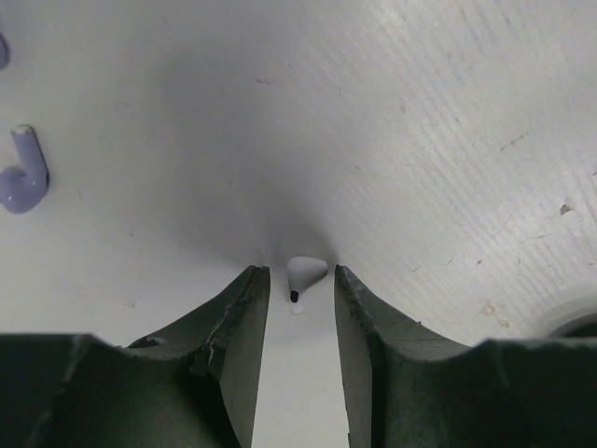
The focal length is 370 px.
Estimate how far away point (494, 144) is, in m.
0.12
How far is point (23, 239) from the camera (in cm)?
15.2
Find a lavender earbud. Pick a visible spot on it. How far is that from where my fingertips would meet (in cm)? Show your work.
Where the fingertips would meet: at (299, 272), depth ≈ 14.9 cm
Lavender earbud: at (22, 179), depth ≈ 13.1 cm
Ahead = object depth - fingertip depth = 13.1 - 14.9 = -1.8 cm
Right of the fingertips ≈ -10.0 cm
Down from the fingertips ≈ -3.5 cm
Distance = sqrt(ahead^2 + right^2 + down^2) = sqrt((-1.8)^2 + (-10.0)^2 + (-3.5)^2) = 10.7 cm
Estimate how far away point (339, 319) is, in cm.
12.3
